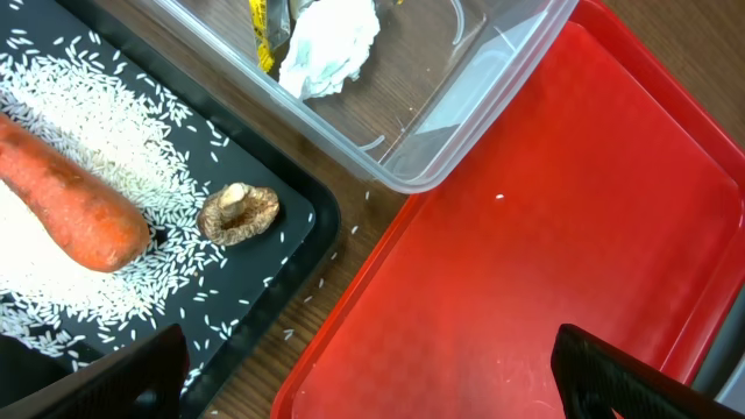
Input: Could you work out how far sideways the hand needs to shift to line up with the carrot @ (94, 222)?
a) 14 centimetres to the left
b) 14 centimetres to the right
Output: a) 14 centimetres to the left
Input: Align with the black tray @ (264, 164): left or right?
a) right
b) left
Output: b) left
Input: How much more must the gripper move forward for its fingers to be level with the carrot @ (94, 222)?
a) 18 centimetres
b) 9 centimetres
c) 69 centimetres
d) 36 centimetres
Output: b) 9 centimetres
